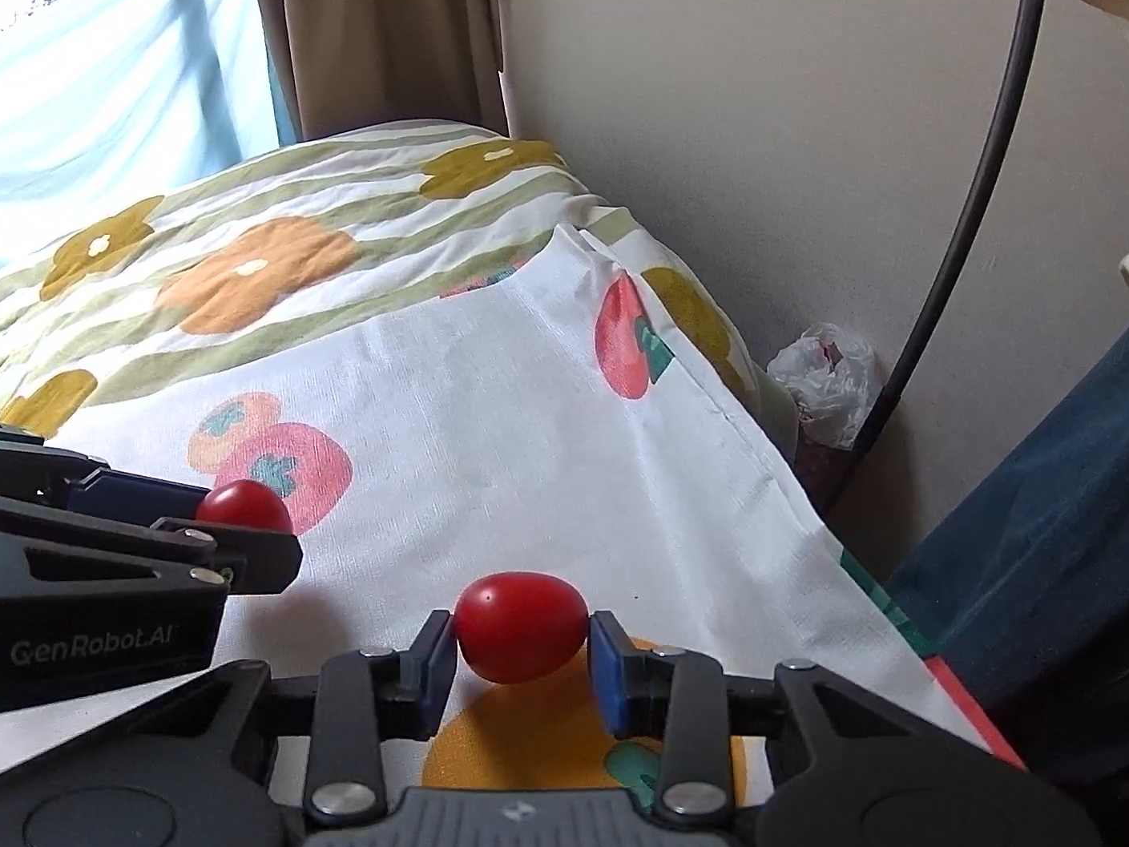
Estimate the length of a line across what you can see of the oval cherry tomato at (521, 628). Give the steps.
Actual size ≈ 2.6 cm
Endpoints: (521, 571), (521, 683)
Size in pixels = 683 − 571 = 112 px
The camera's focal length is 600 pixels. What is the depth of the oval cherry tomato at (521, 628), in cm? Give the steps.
Distance from the camera = focal length × actual size ÷ size in pixels = 600 × 2.6 ÷ 112 = 13.9 cm
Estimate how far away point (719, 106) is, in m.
0.64
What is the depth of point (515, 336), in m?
0.26
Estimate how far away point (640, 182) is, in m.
0.89
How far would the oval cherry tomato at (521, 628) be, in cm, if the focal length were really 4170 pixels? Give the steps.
Distance from the camera = focal length × actual size ÷ size in pixels = 4170 × 2.6 ÷ 112 = 96.8 cm
